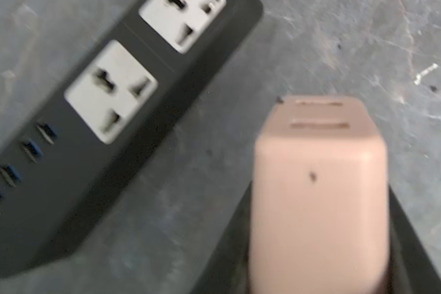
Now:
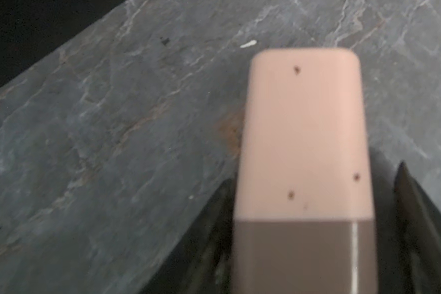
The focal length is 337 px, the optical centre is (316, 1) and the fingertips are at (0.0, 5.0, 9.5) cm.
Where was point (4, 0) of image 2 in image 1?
[109, 167]
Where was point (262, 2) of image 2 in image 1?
[267, 108]
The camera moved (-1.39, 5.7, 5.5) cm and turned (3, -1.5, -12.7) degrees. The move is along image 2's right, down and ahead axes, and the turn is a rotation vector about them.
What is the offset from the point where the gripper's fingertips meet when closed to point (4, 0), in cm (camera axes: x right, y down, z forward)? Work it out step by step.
Match in image 1: (109, 167)
Lens distortion: small, but non-square pixels can throw off triangulation
Estimated depth ≈ 9.8 cm
Right of the camera = (x − centre x) × depth ÷ focal length = (4 − 316) × 9.8 ÷ 337 = -9.1 cm
Down from the camera = (y − centre y) × depth ÷ focal length = (0 − 1) × 9.8 ÷ 337 = 0.0 cm
Offset = (right, down, depth) − fingertips = (-9.1, 0.0, 9.8) − (0.0, 5.0, 9.5) = (-9.1, -5.0, 0.3) cm
Between the fingers? no
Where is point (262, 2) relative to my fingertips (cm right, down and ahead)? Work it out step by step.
Match in image 1: (267, 108)
Lens distortion: small
Without the rotation = (267, 108) rotated by (-3, 1.5, 12.7) degrees = (251, 114)
Disparity in y = 114 − 2 = 112 px
Pixels from centre = 114 − 1 = 113 px
Depth = (focal length × move down − pixels from centre × move ahead) ÷ disparity = (337 × 5.7 − 113 × 5.5) ÷ 112 = (1920.9 − 621.5) ÷ 112 = 1299.4 ÷ 112 = 11.6 cm
Right of the camera = (x − centre x) × depth ÷ focal length = (262 − 316) × 11.6 ÷ 337 = -1.9 cm
Down from the camera = (y − centre y) × depth ÷ focal length = (2 − 1) × 11.6 ÷ 337 = 0.0 cm
Offset = (right, down, depth) − fingertips = (-1.9, 0.0, 11.6) − (0.0, 5.0, 9.5) = (-1.9, -5.0, 2.1) cm
Between the fingers? no
